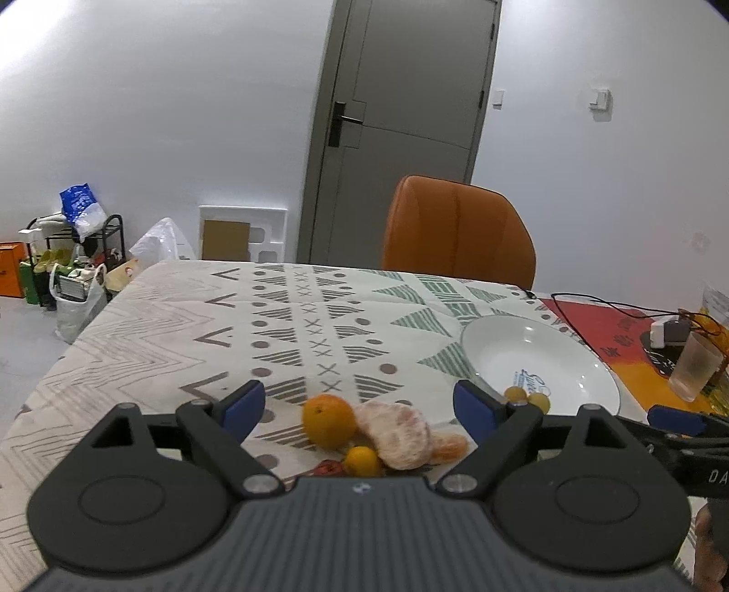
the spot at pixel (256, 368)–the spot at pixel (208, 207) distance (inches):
59
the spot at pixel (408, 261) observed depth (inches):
30
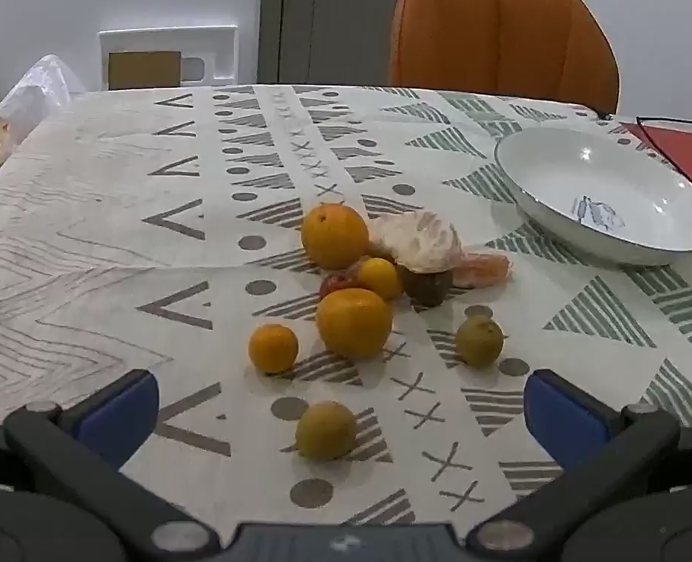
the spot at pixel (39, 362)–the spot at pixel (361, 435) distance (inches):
7
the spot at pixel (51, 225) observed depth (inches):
14
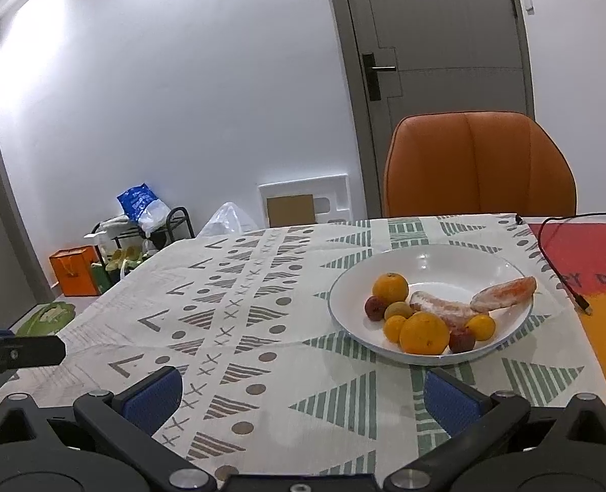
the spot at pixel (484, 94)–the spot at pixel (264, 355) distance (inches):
66
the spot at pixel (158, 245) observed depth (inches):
82
